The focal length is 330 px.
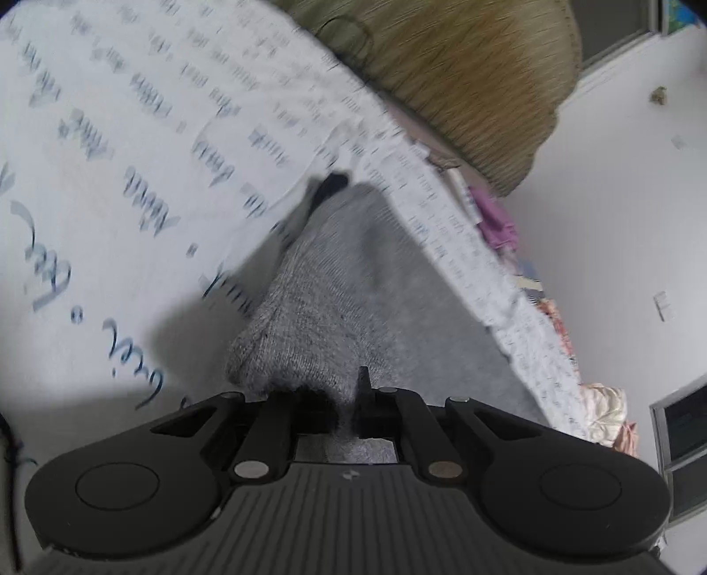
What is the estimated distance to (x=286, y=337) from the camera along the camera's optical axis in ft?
0.44

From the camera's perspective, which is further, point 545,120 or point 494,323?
point 545,120

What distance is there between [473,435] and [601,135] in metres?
2.40

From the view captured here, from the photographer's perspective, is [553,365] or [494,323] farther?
[553,365]

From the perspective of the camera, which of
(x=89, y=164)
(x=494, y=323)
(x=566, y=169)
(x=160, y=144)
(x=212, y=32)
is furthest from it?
(x=566, y=169)

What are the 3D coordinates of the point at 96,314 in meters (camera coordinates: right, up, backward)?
(-0.104, -0.008, -0.106)

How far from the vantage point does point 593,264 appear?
1600 millimetres

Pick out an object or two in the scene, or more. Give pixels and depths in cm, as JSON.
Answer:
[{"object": "white bed cover", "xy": [132, 132], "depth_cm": 14.9}]

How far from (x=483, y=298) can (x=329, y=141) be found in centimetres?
31.2

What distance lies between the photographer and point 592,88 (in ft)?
3.55

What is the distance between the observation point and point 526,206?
6.184ft

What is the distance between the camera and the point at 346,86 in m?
0.45

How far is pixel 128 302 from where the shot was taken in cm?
11.9

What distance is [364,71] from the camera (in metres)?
0.78

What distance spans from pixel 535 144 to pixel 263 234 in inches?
70.95

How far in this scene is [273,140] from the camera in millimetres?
254

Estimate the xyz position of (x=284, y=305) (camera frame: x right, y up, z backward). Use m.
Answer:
(-0.029, -0.005, -0.146)

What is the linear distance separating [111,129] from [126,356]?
0.13 metres
